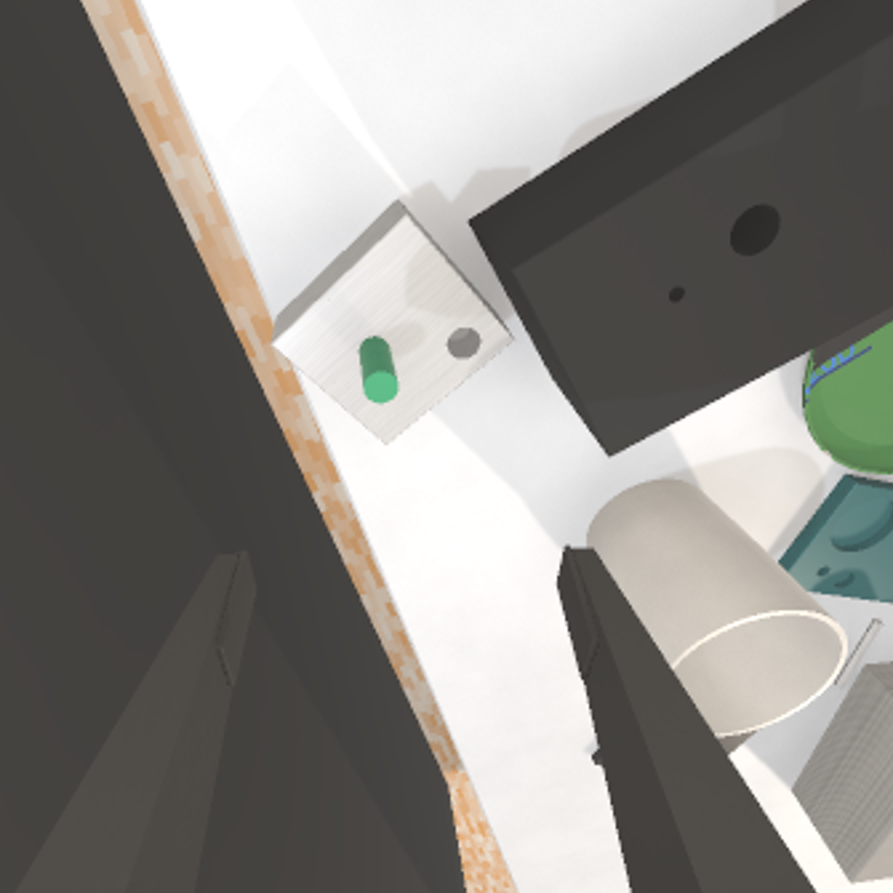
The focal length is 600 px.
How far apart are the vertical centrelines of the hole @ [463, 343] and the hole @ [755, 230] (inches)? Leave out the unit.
3.5
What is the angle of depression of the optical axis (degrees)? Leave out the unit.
56
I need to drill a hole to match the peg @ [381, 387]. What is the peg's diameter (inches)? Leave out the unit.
0.5
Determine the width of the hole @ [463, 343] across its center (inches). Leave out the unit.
0.5
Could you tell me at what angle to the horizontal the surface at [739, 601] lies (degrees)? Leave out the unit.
89
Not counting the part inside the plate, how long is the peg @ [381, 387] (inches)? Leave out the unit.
1.2
